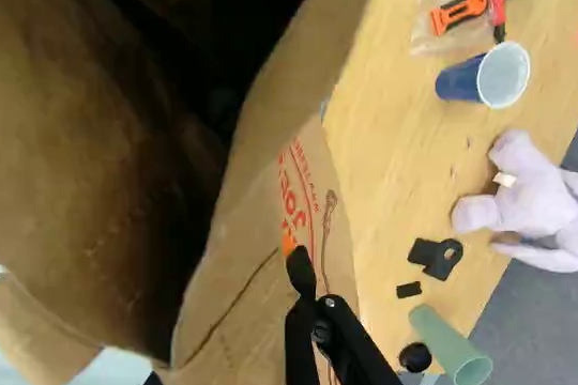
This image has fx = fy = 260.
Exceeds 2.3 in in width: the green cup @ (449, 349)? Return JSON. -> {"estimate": true}
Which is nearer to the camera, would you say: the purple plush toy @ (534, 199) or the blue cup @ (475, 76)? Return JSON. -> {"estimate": "blue cup"}
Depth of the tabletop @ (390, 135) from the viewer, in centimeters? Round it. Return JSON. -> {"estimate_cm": 51}
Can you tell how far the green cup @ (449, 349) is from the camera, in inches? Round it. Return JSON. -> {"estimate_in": 21}
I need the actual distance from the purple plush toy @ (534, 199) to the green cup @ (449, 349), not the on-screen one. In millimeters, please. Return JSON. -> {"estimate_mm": 342}
